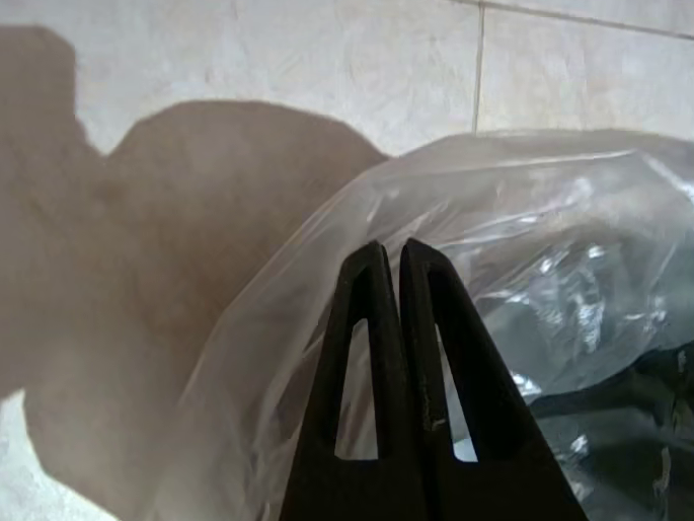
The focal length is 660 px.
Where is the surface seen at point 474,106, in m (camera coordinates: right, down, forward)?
(0.085, -0.102, 0.450)

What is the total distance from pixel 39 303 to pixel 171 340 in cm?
7.8

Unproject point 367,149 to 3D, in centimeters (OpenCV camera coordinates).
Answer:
(1.2, -7.1, 42.9)

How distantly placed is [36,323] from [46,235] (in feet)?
0.168

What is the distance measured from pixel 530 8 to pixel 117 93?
0.920ft

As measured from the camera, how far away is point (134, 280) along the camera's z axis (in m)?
0.390

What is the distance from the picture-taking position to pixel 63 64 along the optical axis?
1.218 ft

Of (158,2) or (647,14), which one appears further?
(647,14)

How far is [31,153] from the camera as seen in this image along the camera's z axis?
0.368 m

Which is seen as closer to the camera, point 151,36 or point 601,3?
point 151,36

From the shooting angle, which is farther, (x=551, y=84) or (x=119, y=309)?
(x=551, y=84)

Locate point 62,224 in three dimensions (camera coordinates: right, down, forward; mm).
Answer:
(-164, -20, 375)

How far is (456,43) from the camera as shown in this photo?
444 mm

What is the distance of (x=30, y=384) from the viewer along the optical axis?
374 mm

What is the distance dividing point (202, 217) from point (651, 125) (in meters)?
0.337

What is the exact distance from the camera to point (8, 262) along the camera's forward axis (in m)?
0.367

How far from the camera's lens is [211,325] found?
0.407 metres

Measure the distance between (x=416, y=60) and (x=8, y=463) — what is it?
1.154 feet

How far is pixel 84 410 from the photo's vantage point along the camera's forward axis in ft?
1.262

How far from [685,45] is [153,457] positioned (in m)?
0.479

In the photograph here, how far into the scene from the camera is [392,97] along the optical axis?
43.2 centimetres
